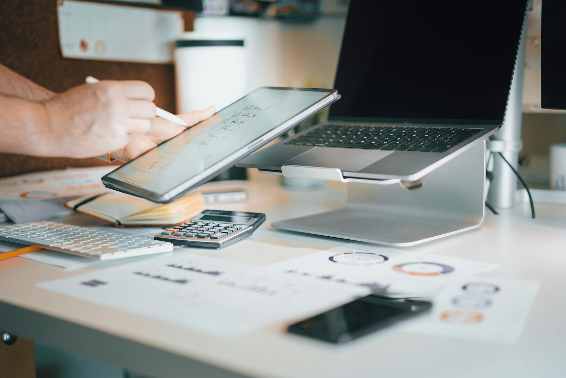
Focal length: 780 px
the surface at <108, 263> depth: 759 millimeters
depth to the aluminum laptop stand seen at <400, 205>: 956 millimeters
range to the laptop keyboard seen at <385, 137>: 900 millimeters
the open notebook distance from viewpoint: 918 millimeters
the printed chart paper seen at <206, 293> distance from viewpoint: 669 millimeters
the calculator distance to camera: 844 millimeters
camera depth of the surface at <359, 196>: 1000 millimeters
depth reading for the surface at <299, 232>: 877 millimeters
